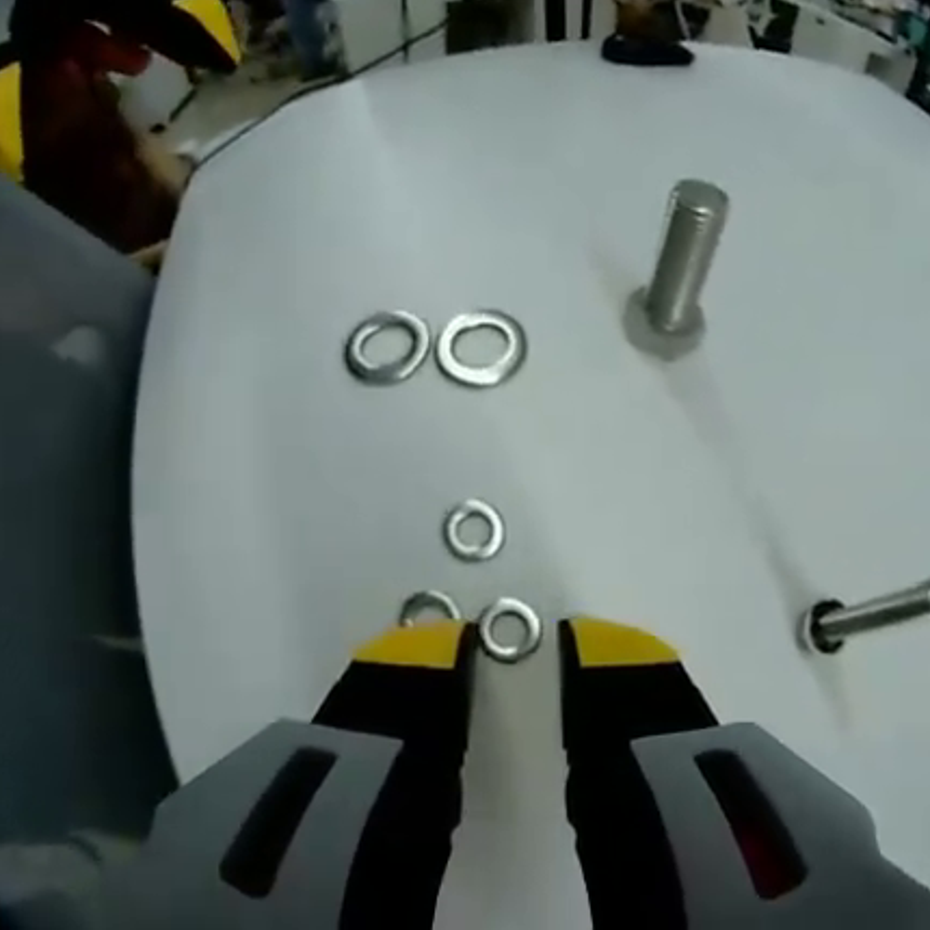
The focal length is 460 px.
What gripper opening do I need for the small silver washer at pixel x=485, y=319?
a. 3.5 cm b. 6.1 cm
a
How far into the scene is the small silver washer at pixel x=485, y=319, counting from the camera?
a. 11.3 cm b. 18.4 cm
b
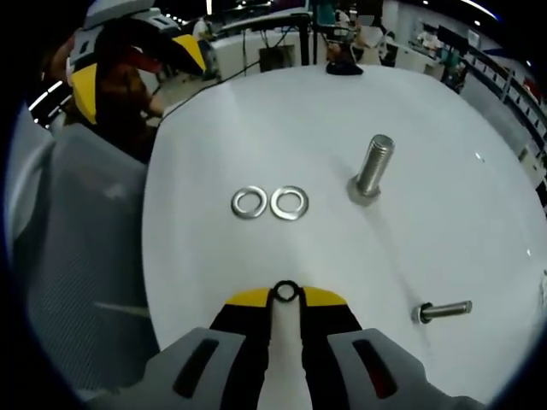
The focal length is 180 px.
How far into the scene is the small silver washer at pixel x=297, y=213, counting from the camera?
a. 27.4 cm b. 16.2 cm
b
